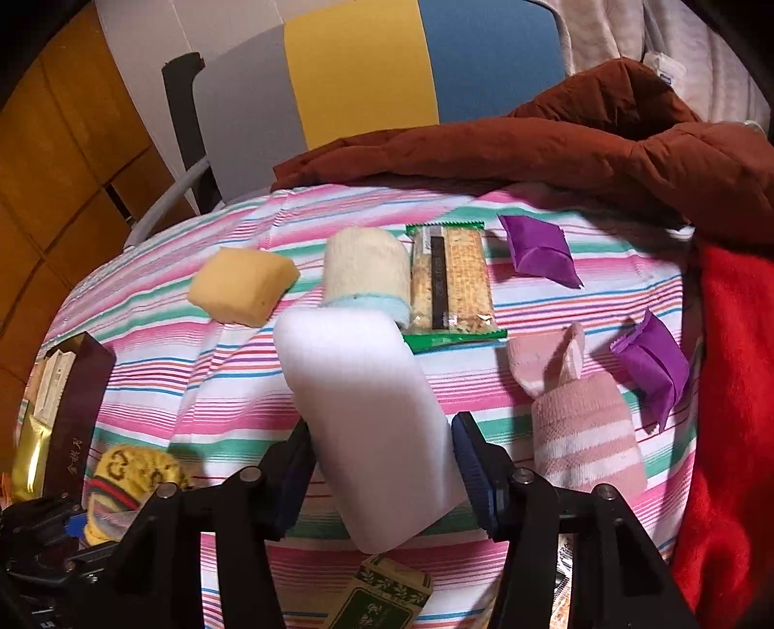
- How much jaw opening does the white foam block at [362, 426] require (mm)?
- It's about 50 mm across.
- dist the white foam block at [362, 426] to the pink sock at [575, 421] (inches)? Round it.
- Around 3 in, point to point.
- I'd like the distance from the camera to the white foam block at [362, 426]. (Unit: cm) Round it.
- Depth: 10 cm.
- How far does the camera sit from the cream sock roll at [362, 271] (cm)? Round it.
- It's 16 cm away.
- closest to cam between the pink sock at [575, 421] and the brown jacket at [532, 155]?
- The pink sock is closer to the camera.
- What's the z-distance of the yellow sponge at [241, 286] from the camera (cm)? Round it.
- About 18 cm from the camera.
